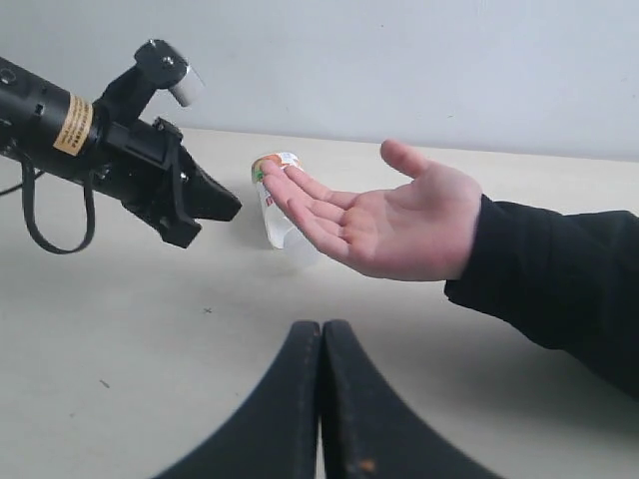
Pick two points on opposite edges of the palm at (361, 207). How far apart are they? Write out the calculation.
Real size ≈ 13.7 cm
Opposite edges: (273, 197), (475, 220)
Size in the image = sqrt((475 - 273)^2 + (220 - 197)^2) = 203 px
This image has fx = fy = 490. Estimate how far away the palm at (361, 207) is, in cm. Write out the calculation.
Depth = focal length * real size / size in the image = 490 * 13.7 / 203 = 33.1 cm
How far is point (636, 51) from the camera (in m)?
0.589
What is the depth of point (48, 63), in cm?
89.4
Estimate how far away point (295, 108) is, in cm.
79.0
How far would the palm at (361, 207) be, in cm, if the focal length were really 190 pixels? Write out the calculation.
Depth = focal length * real size / size in the image = 190 * 13.7 / 203 = 12.8 cm
